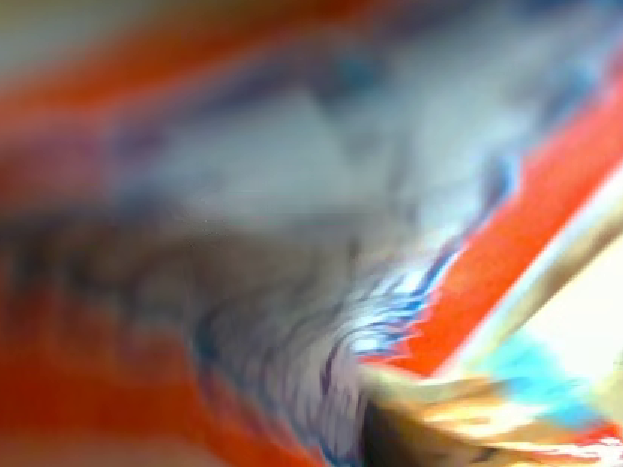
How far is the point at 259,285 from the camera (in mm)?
103

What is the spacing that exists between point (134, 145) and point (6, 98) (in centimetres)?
2.2

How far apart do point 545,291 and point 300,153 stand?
0.226 ft

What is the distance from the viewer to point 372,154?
96 millimetres

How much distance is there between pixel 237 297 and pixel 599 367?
97 mm

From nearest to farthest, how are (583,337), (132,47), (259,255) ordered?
(132,47) → (259,255) → (583,337)

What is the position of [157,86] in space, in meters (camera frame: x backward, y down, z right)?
(-0.082, -0.025, -0.026)

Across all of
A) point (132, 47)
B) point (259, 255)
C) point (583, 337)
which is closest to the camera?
point (132, 47)

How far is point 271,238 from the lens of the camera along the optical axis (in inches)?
3.90

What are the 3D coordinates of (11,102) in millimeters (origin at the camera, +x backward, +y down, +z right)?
(-78, -22, -50)

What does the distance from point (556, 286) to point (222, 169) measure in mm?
83

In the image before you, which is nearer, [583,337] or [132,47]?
[132,47]

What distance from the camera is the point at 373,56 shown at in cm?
8.6

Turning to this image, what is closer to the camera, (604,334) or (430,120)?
(430,120)

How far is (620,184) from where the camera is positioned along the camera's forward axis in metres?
0.11

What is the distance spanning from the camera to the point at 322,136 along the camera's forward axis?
9.2cm

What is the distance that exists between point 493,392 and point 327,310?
5.2 centimetres

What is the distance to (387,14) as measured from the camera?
82 millimetres

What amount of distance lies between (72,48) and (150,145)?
20 millimetres

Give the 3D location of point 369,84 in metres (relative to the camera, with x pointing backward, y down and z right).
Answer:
(-0.089, -0.027, 0.010)

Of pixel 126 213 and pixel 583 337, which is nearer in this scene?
pixel 126 213

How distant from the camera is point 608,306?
0.400 ft

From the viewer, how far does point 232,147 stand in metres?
0.09
